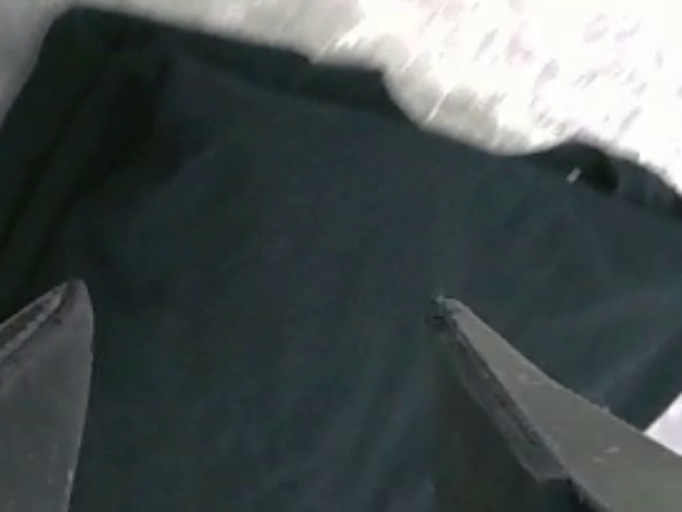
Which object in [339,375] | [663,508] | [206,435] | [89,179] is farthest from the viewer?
[339,375]

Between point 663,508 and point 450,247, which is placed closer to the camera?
point 663,508

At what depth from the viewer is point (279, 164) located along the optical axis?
241 millimetres

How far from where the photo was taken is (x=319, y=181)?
25.2cm

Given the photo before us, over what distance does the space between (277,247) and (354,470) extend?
3.90 inches

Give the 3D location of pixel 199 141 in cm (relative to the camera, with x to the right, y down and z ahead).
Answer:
(-3.3, -2.6, 22.5)

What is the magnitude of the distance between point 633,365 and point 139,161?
24.5cm

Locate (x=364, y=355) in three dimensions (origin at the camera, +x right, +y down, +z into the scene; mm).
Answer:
(7, 30, 305)

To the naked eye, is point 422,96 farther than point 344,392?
No

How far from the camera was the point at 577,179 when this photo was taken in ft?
1.118

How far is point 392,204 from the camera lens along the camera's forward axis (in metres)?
0.274

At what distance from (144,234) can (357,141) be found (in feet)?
0.196

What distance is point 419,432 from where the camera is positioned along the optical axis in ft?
1.111

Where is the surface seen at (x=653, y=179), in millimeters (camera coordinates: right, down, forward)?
(118, -29, 377)

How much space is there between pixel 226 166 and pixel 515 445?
152 mm

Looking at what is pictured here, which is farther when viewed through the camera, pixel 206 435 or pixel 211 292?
pixel 206 435

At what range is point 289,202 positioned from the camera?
251mm

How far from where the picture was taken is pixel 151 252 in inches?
9.18

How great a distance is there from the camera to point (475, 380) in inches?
4.52

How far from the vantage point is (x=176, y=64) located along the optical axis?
21.1cm

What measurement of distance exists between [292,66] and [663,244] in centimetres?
19.8

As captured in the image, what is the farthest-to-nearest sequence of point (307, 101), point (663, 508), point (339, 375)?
point (339, 375) → point (307, 101) → point (663, 508)

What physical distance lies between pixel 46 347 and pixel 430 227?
180 millimetres
